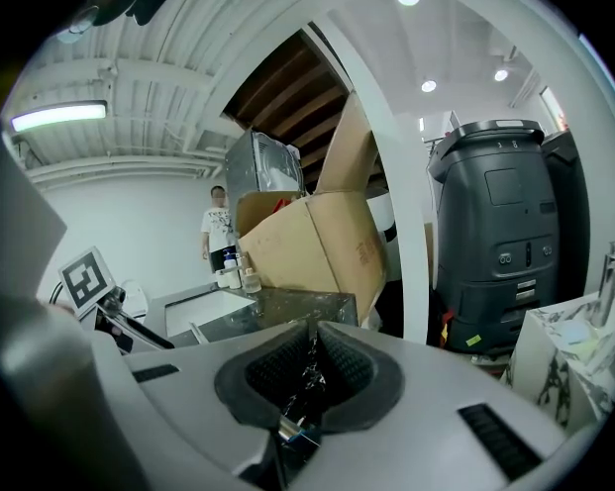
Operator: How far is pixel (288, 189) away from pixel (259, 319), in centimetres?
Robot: 106.7
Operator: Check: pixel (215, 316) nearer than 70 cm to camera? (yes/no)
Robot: yes
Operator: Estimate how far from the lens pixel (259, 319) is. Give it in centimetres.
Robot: 34.4
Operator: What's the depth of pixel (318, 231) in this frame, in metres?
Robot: 0.403
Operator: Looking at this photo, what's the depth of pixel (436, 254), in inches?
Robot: 32.6
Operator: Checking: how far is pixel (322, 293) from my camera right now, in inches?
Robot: 17.6
